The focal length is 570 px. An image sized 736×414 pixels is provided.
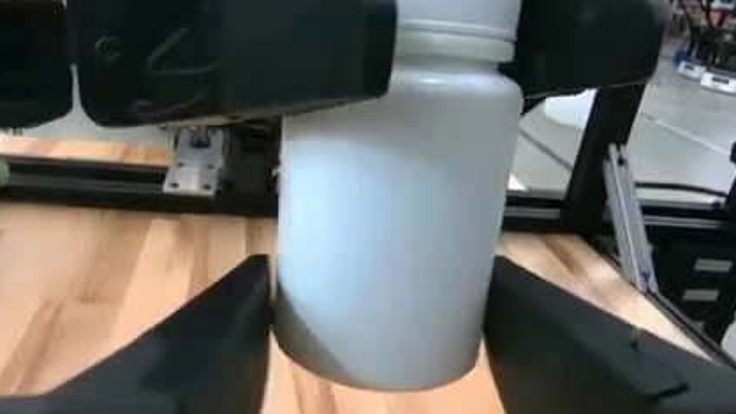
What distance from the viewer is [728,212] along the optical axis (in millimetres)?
727

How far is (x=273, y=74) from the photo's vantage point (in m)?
0.074

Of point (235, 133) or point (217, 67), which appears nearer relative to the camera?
point (217, 67)

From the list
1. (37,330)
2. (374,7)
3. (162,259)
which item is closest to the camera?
(374,7)

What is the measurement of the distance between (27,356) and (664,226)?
0.634 meters

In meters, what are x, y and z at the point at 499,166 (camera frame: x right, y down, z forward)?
(0.020, -0.006, 0.089)

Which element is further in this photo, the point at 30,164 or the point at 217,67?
the point at 30,164

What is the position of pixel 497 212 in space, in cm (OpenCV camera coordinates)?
(2.1, 0.1, 9.3)

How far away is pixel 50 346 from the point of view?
35.7cm

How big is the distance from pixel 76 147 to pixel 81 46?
0.599m

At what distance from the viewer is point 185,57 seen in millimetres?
103

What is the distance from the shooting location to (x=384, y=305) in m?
0.087

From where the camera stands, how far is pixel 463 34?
0.079m

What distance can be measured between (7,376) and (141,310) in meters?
0.096

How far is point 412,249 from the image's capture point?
0.280ft

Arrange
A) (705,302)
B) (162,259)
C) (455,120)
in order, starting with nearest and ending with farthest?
1. (455,120)
2. (162,259)
3. (705,302)

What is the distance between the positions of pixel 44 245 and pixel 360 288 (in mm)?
458

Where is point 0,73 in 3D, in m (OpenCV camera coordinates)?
(-0.081, -0.029, 0.118)

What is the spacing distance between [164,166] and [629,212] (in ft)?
1.573

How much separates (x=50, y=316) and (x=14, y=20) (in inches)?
12.84

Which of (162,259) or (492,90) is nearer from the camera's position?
(492,90)

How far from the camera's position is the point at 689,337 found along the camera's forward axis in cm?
50.0

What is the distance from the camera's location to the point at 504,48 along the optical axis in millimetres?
84
